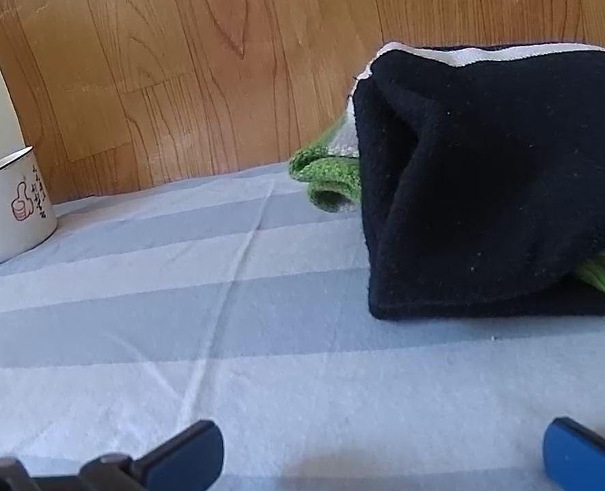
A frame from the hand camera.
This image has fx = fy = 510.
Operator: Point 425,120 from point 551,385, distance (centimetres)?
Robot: 11.7
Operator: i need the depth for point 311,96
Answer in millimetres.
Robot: 434
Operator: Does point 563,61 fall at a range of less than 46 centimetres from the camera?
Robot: Yes.
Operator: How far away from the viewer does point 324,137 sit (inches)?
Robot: 10.6
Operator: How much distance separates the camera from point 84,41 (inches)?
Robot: 17.7
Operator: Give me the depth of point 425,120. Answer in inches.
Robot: 8.1
